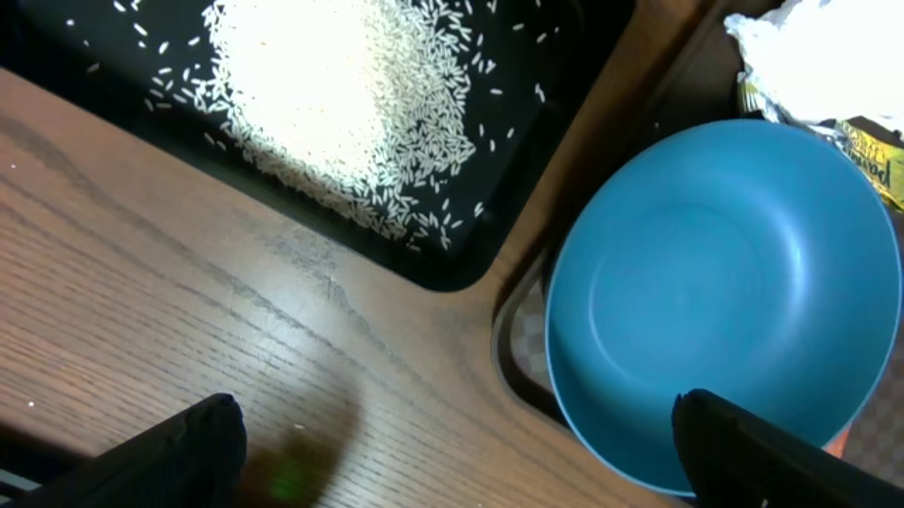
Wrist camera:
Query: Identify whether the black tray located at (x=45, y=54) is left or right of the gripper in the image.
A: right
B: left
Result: B
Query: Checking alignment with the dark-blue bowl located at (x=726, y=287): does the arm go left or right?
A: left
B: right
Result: B
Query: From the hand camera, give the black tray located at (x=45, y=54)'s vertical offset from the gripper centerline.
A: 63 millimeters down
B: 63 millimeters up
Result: B
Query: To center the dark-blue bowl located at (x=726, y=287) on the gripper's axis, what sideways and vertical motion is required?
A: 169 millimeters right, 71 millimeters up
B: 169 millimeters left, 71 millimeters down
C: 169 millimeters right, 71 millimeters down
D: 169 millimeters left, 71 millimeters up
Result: C
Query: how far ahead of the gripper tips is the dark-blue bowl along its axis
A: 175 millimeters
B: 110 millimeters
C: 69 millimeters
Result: A
